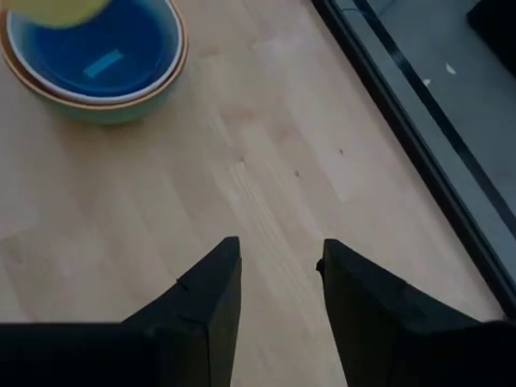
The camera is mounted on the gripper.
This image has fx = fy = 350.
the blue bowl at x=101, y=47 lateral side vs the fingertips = left
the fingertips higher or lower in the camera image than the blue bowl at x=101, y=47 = lower
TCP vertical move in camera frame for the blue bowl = up
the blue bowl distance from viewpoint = 378 mm
